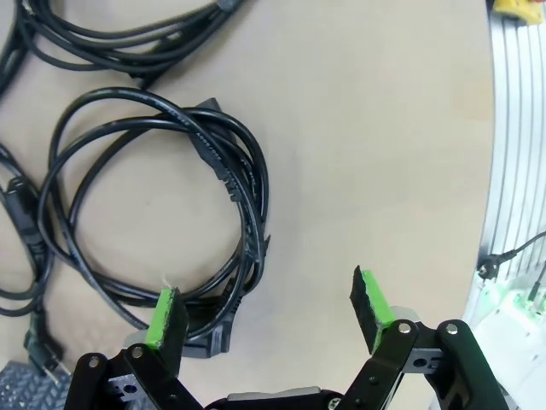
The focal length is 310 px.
Q: Which is the more distant of the point at column 135, row 16 and the point at column 393, row 202?
A: point at column 393, row 202
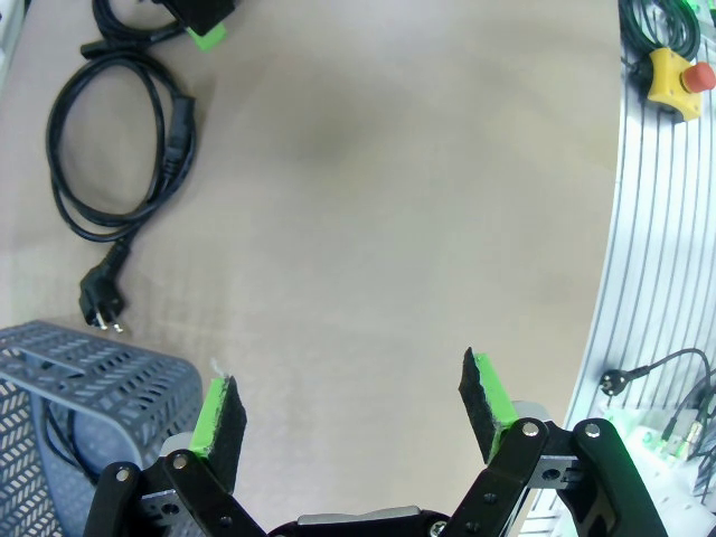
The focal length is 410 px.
Q: Which is the more distant of the point at column 697, row 370 and the point at column 62, row 38?
A: point at column 697, row 370
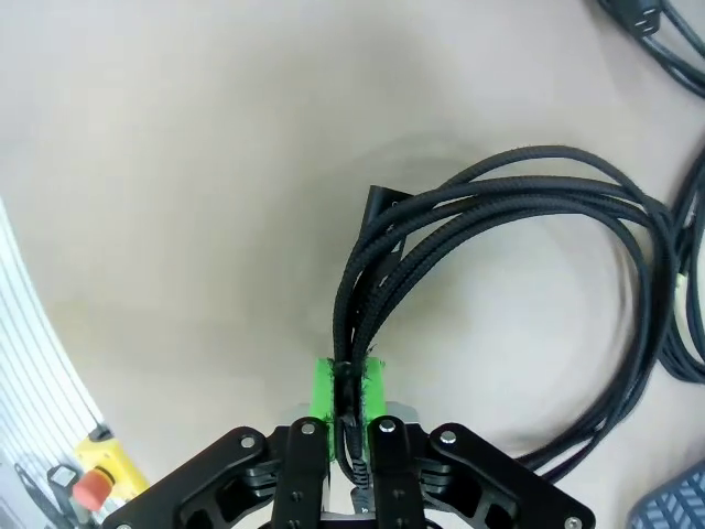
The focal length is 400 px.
Q: Which is the more distant of the point at column 195, row 219 and the point at column 519, row 77?
A: point at column 195, row 219
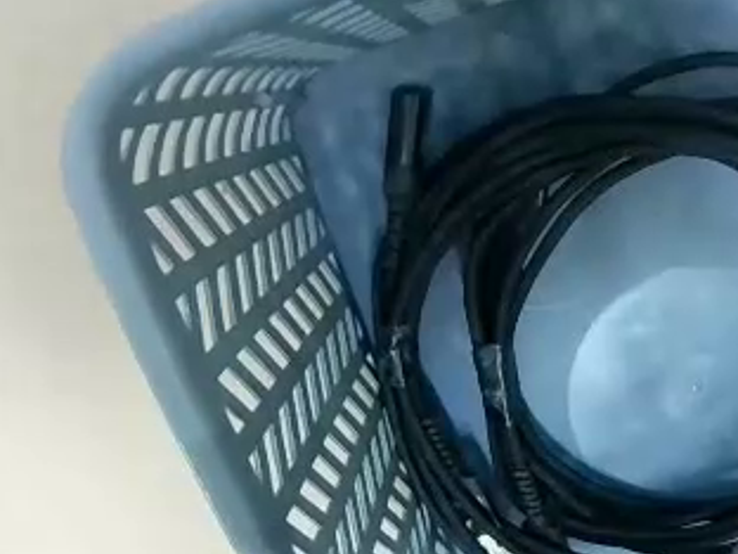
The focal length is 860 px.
Q: Which is the more distant of the point at column 105, row 514 and the point at column 358, row 147?
A: point at column 105, row 514
